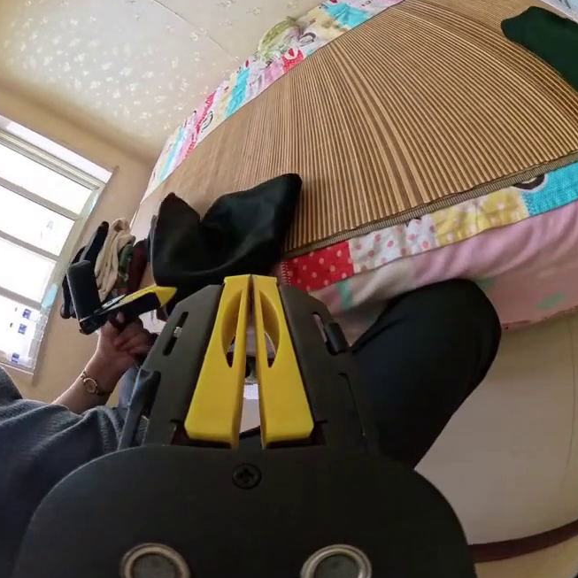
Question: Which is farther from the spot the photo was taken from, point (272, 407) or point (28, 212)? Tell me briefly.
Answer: Between point (272, 407) and point (28, 212), the greater distance from the camera belongs to point (28, 212).

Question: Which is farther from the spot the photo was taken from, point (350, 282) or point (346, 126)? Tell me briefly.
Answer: Between point (350, 282) and point (346, 126), the greater distance from the camera belongs to point (346, 126).

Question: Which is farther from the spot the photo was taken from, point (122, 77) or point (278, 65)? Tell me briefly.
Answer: Between point (122, 77) and point (278, 65), the greater distance from the camera belongs to point (122, 77).

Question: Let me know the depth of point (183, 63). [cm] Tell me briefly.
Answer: From the lens, point (183, 63) is about 104.0 centimeters away.

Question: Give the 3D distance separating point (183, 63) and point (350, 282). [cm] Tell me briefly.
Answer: Between point (183, 63) and point (350, 282), the distance is 170.4 centimeters.

